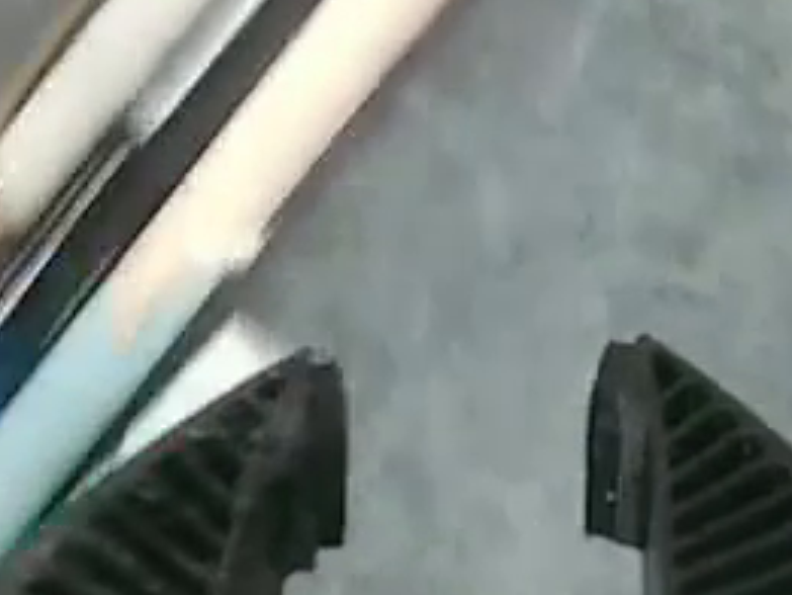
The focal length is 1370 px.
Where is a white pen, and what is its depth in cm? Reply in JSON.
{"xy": [210, 232], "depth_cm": 17.7}
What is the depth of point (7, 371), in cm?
18.1
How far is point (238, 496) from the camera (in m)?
0.113
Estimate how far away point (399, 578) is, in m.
0.192
